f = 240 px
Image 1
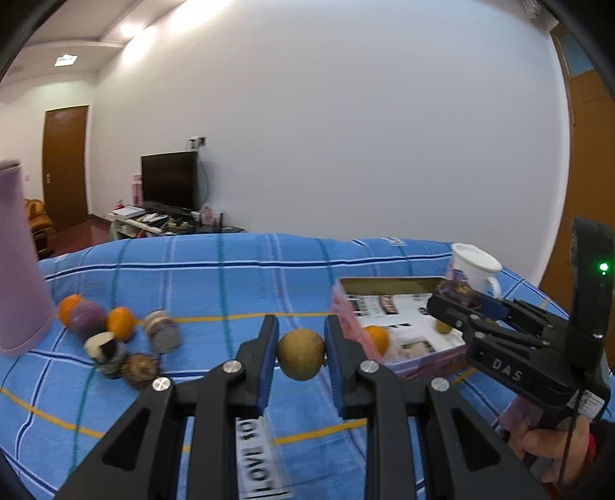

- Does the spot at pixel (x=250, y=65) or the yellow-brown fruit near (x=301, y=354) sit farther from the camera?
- The more distant is the spot at pixel (x=250, y=65).
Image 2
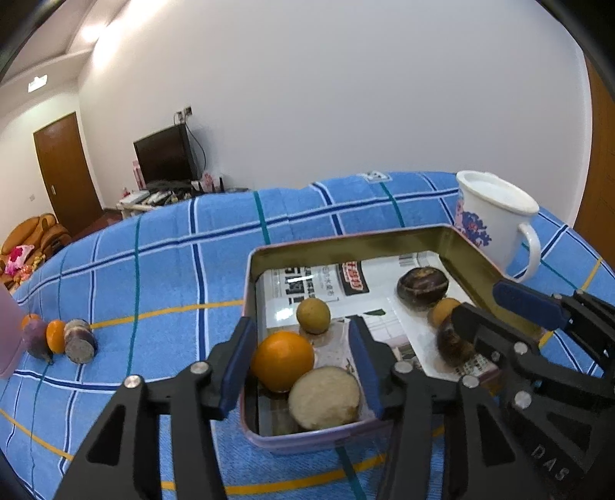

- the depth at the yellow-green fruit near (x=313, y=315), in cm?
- The depth is 16.7 centimetres.
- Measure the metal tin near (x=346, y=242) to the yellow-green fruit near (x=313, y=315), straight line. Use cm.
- Approximately 7.6 centimetres.
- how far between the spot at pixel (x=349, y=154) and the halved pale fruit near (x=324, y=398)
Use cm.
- 118.0 centimetres
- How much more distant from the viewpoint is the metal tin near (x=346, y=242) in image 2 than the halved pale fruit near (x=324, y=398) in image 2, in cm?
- It's 11.0 centimetres deeper.
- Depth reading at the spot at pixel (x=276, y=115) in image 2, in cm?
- Approximately 110.7 centimetres.
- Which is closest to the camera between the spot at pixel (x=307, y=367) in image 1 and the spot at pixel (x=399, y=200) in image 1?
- Looks like the spot at pixel (x=307, y=367) in image 1.
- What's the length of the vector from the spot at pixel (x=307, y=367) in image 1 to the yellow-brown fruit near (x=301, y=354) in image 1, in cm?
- Roughly 0.7 centimetres in a straight line.
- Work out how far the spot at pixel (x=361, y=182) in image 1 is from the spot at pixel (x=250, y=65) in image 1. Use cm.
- Approximately 113.2 centimetres.
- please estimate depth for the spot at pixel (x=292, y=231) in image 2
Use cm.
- Approximately 24.4 centimetres.
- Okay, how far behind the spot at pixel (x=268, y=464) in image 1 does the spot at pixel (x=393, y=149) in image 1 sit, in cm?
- Depth difference is 94.8 centimetres.
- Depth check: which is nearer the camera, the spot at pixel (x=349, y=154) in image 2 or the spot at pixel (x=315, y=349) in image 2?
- The spot at pixel (x=315, y=349) in image 2 is closer to the camera.
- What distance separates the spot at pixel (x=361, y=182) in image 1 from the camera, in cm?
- Estimated at 120.4 centimetres.
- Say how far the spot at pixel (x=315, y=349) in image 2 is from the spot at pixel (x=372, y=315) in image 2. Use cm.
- Around 5.6 centimetres.
